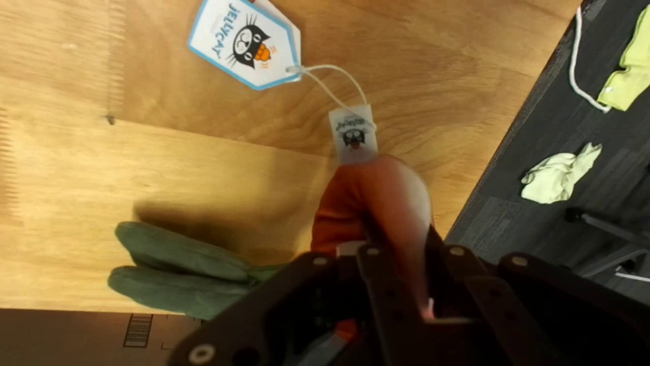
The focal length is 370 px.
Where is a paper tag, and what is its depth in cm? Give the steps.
Pixel: (353, 126)
Edge pixels: (334, 139), (374, 130)
Size in the image = √((374 − 334)² + (139 − 130)²) = 41 px
Physical size ≈ 2.0 cm
Distance from the camera = focal length × physical size / size in the image = 370 × 2.0 / 41 = 18.0 cm
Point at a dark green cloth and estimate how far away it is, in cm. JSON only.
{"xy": [181, 273], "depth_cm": 22.0}
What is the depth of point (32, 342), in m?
0.569
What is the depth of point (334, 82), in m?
0.207
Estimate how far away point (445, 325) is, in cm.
9.5
